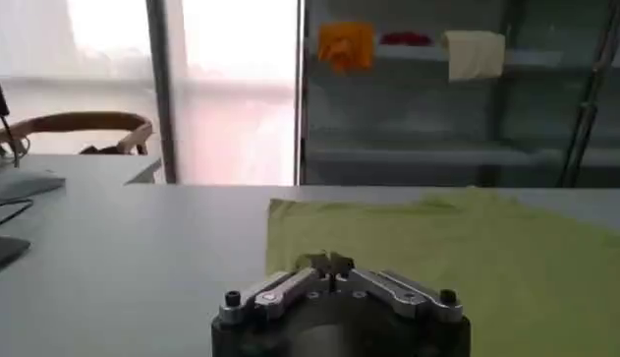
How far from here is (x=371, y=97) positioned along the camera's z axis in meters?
1.476

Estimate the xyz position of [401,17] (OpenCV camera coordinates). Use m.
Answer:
(0.396, -0.697, 1.405)

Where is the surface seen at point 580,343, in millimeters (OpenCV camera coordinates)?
(239, 146, 282)

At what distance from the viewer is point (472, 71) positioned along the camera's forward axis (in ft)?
3.620

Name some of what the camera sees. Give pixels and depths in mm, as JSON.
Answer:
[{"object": "fabric", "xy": [437, 244], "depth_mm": 438}]

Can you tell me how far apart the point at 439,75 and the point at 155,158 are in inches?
49.09

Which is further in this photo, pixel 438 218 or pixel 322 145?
pixel 322 145

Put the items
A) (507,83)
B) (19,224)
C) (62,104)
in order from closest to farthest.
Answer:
1. (19,224)
2. (507,83)
3. (62,104)

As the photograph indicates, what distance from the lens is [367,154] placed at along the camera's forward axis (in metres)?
1.166

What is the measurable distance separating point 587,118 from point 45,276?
1.453 metres

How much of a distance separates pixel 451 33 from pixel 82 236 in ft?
3.796

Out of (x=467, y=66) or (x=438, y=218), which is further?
(x=467, y=66)

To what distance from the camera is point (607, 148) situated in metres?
1.338

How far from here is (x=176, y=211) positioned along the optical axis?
1.667 ft

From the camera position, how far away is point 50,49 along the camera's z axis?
158.4 cm

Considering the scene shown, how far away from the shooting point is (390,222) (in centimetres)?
49.4

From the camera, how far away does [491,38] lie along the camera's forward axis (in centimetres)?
108.2

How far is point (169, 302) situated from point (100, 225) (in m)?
0.222
